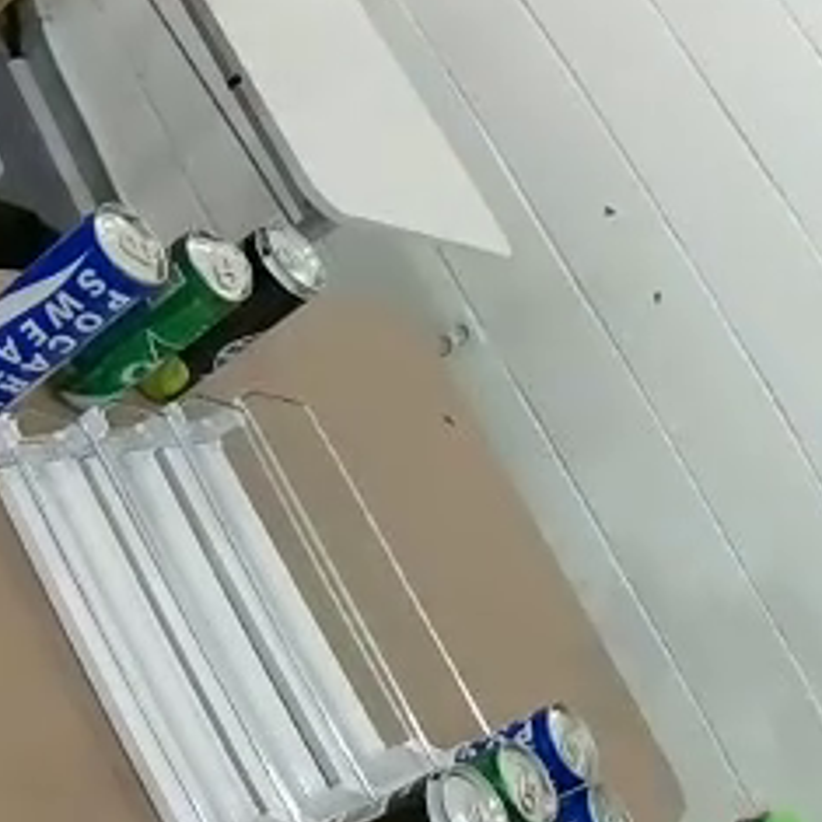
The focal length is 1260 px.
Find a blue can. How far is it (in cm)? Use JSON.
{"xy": [106, 267], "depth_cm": 61.6}
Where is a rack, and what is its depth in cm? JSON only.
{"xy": [208, 610], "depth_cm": 73.7}
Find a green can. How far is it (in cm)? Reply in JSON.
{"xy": [208, 285], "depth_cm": 69.0}
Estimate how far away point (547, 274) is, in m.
2.211
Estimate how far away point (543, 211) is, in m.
2.212
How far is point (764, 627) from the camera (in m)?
2.081
